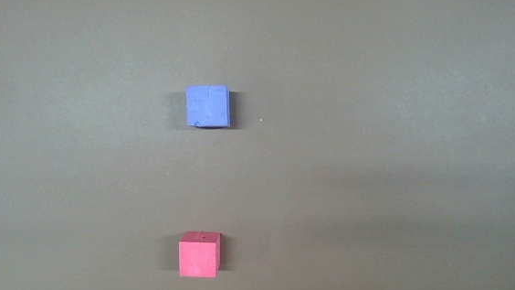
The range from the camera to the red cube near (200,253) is 57.2 centimeters.
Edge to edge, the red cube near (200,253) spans 6.8 centimeters.
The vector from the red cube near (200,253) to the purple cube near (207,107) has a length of 23.0 centimeters.
